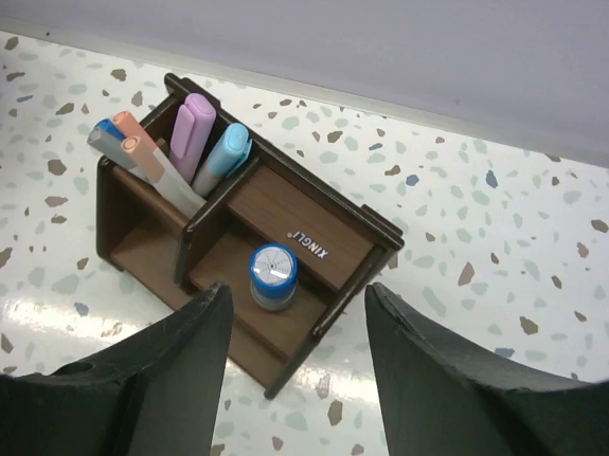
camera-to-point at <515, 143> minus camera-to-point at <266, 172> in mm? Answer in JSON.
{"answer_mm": 193}

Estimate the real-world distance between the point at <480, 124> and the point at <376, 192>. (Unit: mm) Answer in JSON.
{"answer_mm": 159}

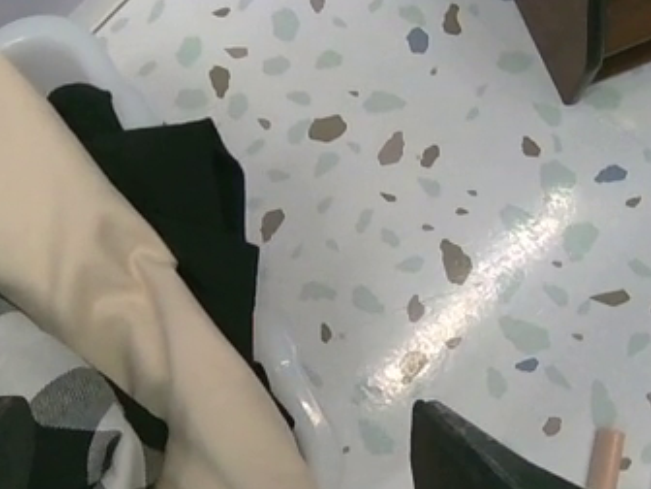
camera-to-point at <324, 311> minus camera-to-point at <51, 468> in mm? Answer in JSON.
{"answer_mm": 169}

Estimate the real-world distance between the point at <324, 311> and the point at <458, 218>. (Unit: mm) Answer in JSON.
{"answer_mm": 86}

